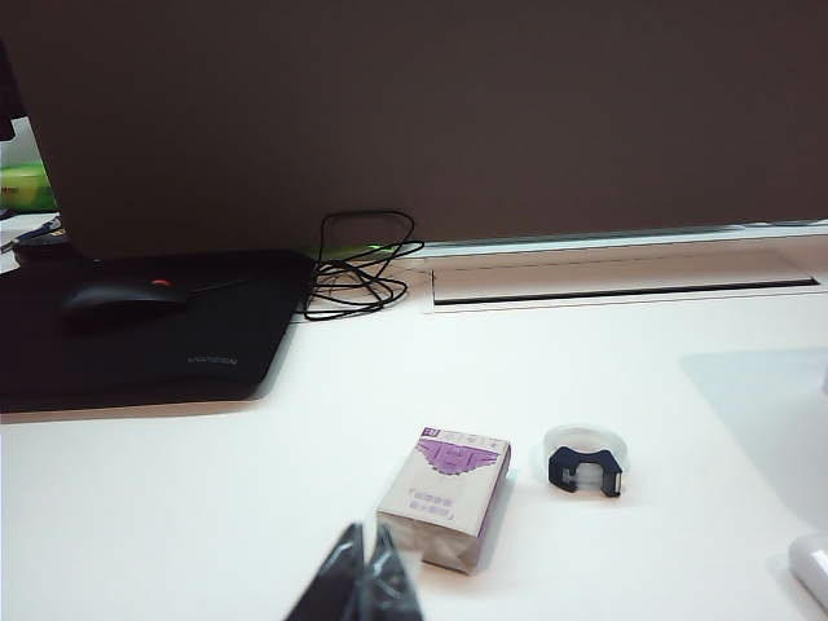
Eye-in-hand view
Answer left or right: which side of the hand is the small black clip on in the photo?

Right

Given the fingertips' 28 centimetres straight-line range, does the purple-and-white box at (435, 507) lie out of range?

Nope

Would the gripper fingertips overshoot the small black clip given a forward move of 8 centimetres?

Nope

